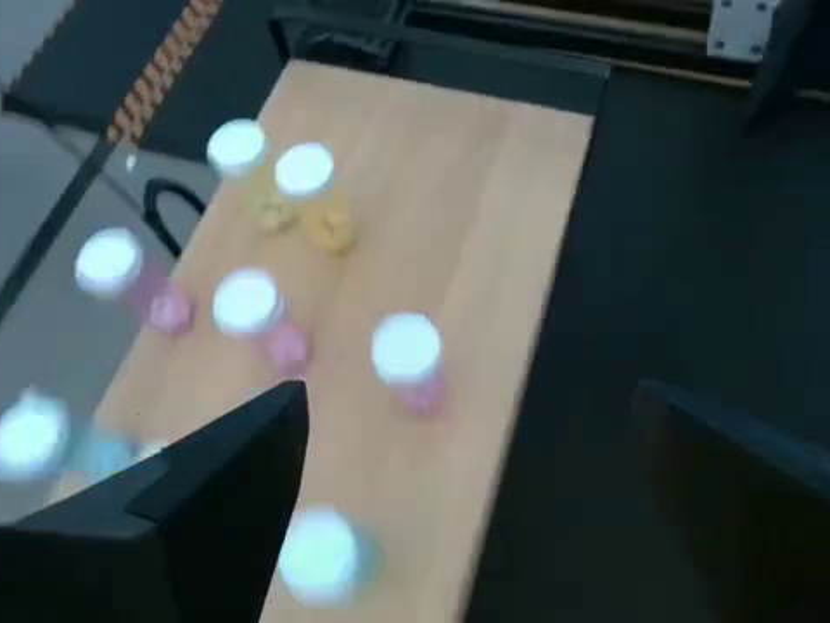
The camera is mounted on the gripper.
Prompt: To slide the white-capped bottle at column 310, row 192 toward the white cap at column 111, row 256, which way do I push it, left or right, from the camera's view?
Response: Left.

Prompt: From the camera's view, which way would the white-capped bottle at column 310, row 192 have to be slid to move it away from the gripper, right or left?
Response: Left.

